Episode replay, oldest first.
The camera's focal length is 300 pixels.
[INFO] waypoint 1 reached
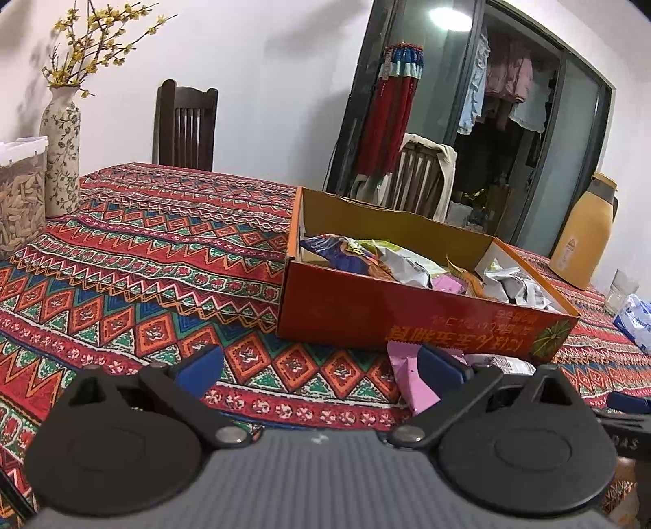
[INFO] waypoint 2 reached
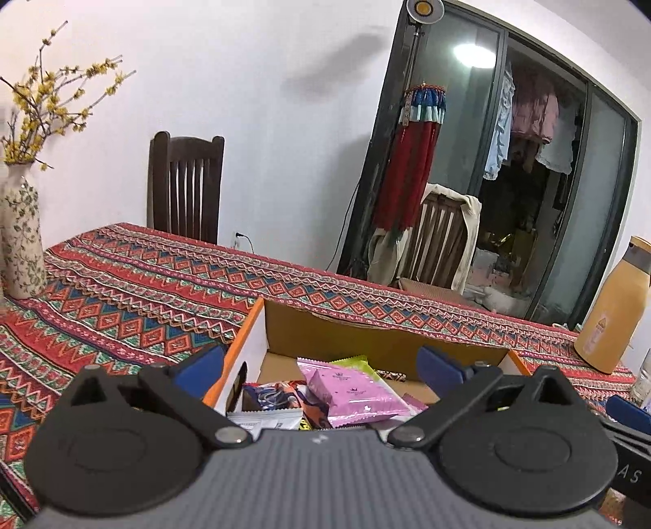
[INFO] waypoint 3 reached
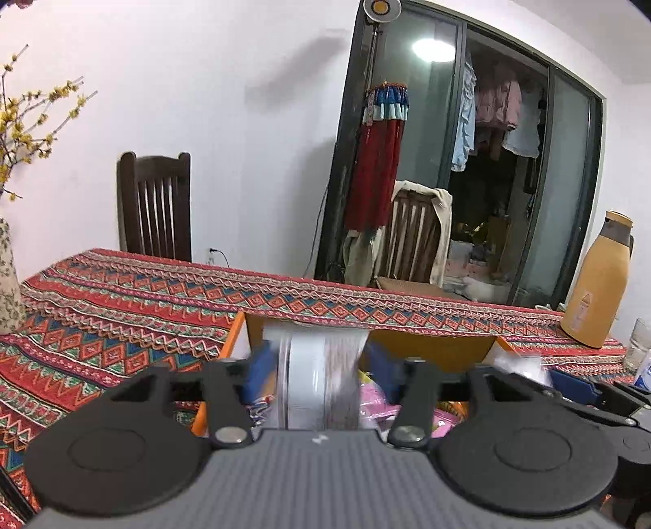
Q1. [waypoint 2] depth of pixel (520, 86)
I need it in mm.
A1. 1992 mm.

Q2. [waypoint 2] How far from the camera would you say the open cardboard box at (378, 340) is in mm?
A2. 341 mm.

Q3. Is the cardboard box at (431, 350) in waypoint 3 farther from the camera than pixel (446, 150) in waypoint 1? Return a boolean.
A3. False

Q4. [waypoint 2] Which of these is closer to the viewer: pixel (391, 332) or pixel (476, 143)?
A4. Pixel (391, 332).

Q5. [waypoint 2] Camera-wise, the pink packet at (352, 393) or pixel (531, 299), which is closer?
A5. The pink packet at (352, 393).

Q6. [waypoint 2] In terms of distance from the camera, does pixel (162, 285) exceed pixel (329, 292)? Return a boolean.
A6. False

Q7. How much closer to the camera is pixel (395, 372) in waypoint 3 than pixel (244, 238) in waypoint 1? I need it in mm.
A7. 286 mm.

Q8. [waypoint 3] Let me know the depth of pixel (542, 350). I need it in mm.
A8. 458 mm.

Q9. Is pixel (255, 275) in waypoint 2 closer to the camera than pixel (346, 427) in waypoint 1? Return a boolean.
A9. False

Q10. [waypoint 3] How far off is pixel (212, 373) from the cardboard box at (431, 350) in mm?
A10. 313 mm.

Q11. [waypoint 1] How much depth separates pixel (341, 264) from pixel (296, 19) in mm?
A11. 1110 mm.

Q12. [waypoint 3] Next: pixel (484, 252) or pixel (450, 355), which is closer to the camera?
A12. Pixel (450, 355).

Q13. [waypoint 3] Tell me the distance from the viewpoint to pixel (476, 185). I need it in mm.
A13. 3309 mm.

